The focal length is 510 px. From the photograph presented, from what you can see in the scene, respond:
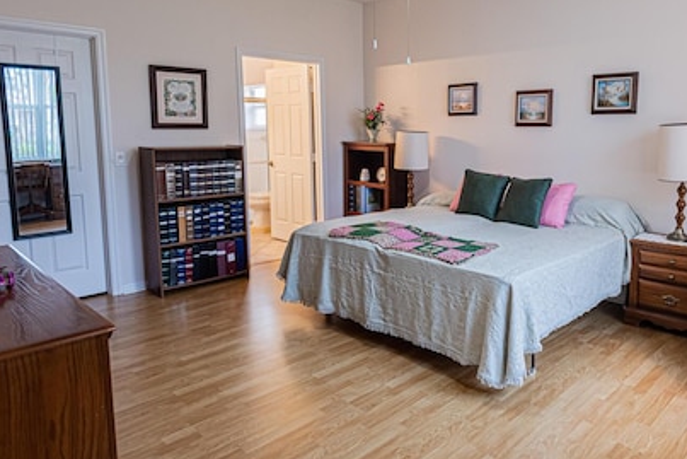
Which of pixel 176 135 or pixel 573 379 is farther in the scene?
pixel 176 135

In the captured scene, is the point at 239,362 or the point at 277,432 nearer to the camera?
the point at 277,432

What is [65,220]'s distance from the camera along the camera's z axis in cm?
434

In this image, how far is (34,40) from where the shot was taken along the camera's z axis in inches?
157

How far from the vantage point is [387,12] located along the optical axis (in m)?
5.33

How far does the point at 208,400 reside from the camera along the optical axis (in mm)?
2804

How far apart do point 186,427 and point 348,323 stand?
141cm

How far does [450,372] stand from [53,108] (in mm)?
3481

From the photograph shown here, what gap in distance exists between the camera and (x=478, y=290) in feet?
8.43

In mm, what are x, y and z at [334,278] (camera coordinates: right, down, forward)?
(-35, 314, 3456)

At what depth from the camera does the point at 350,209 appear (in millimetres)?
5625

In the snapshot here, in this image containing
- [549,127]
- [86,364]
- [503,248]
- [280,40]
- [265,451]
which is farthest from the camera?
[280,40]

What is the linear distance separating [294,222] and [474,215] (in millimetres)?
2698

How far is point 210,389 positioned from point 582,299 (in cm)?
217

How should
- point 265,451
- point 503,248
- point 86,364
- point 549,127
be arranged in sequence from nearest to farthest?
point 86,364
point 265,451
point 503,248
point 549,127

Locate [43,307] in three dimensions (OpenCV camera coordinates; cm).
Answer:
(-79, 20, 154)

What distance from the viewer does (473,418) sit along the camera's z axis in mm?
2472

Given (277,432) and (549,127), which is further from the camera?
(549,127)

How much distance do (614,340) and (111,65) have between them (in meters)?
4.24

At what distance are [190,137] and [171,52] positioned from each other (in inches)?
28.9

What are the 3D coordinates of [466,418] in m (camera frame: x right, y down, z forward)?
(0.60, 0.90, 2.48)

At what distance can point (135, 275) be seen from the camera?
4.67 metres

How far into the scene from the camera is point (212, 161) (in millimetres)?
4779
